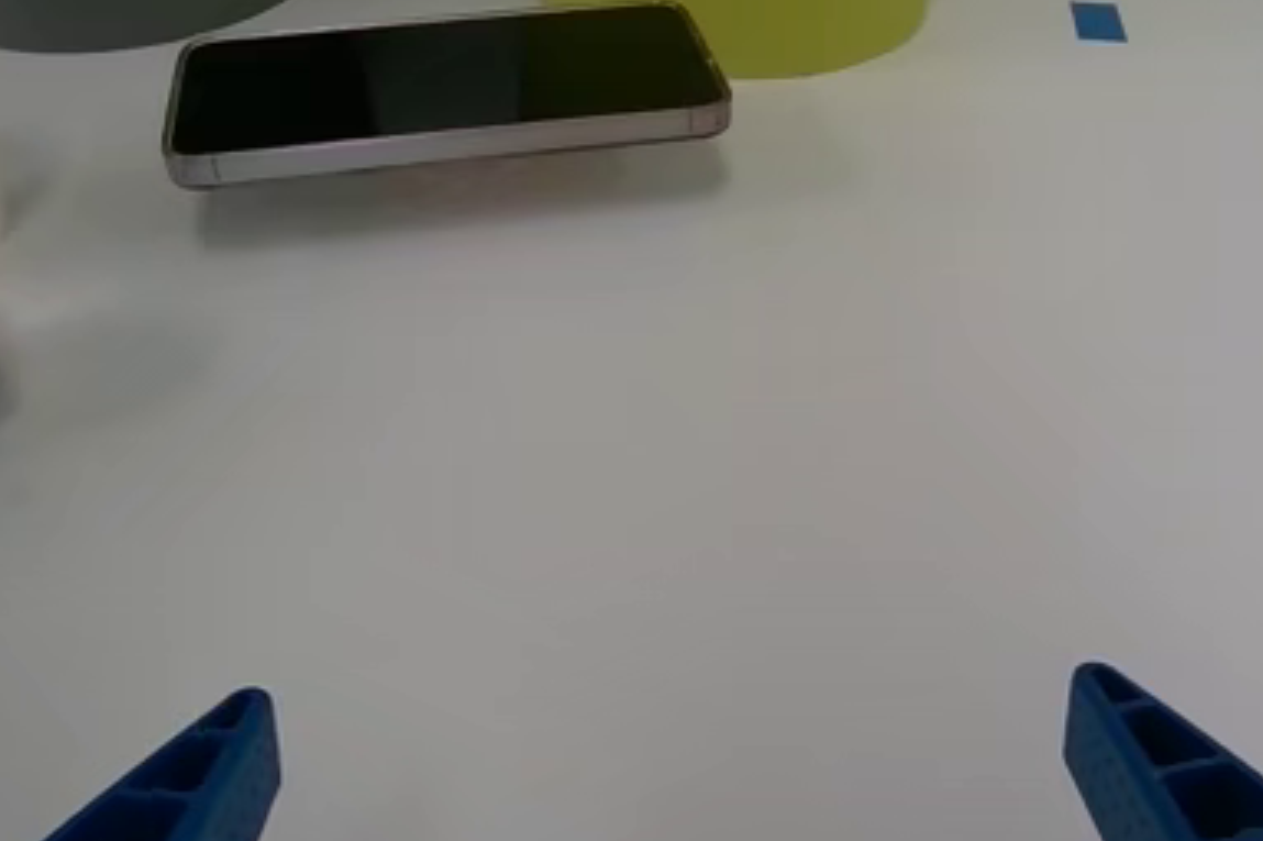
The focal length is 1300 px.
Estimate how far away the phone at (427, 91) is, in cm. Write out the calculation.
True size ≈ 16.0 cm
Opposite edges: (168, 117), (713, 63)
Size in pixels = √((713 − 168)² + (117 − 63)²) = 548 px
Depth = focal length × true size ÷ size in pixels = 1300 × 16.0 ÷ 548 = 38.0 cm
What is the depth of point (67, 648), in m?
0.263
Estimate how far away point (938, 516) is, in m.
0.295
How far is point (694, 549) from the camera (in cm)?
28.7
